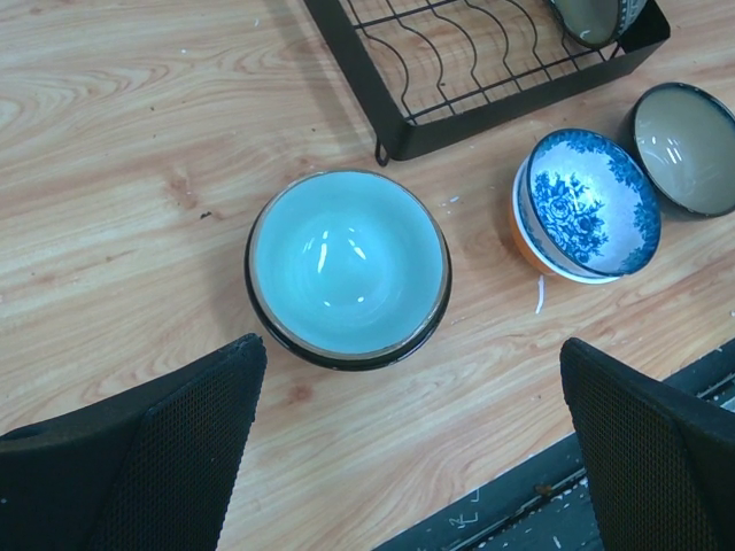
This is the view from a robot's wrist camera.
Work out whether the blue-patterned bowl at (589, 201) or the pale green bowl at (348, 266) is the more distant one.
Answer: blue-patterned bowl
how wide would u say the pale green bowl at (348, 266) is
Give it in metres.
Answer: 0.126
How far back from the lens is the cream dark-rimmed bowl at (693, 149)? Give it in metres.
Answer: 0.449
